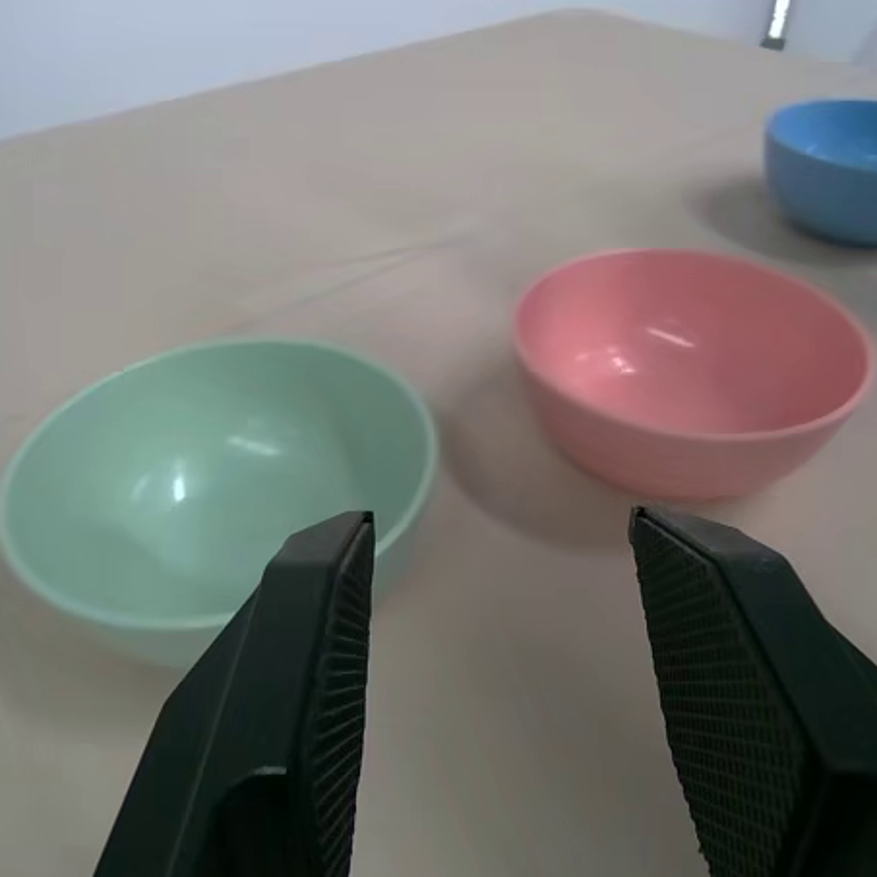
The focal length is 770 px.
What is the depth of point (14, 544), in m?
0.211
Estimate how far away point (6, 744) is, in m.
0.224
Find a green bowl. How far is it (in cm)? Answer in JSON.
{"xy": [217, 486], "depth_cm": 29.4}
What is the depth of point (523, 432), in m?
0.320
